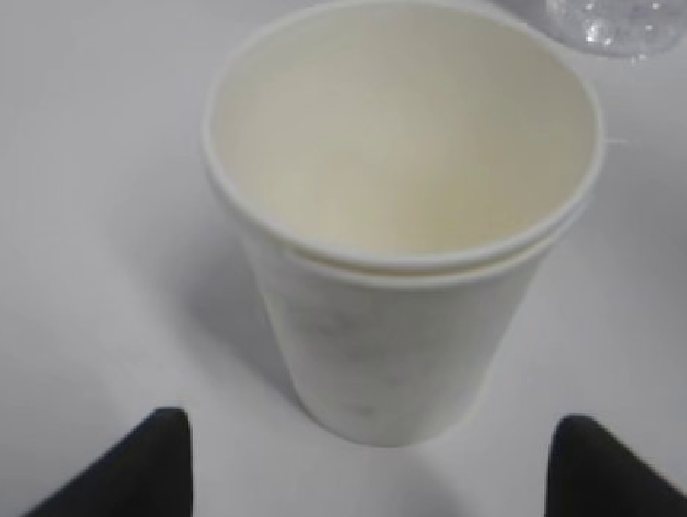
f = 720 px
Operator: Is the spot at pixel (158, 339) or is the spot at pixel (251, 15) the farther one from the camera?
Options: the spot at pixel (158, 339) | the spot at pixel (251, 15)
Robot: the spot at pixel (251, 15)
